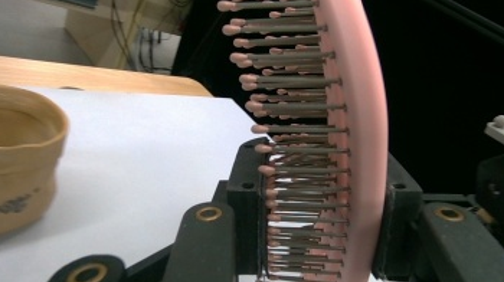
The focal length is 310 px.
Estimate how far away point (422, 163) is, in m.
1.004
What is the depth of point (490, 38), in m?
0.843
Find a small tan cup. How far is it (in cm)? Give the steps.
Position in the image: (23, 123)
Edge pixels: (20, 89), (20, 226)
Size in the image = 226 − 89 = 137 px
Real size ≈ 9.1 cm
Depth = focal length × real size ÷ size in the image = 310 × 9.1 ÷ 137 = 20.6 cm
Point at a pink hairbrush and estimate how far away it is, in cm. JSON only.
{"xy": [317, 203], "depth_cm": 8.6}
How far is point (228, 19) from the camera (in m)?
1.330
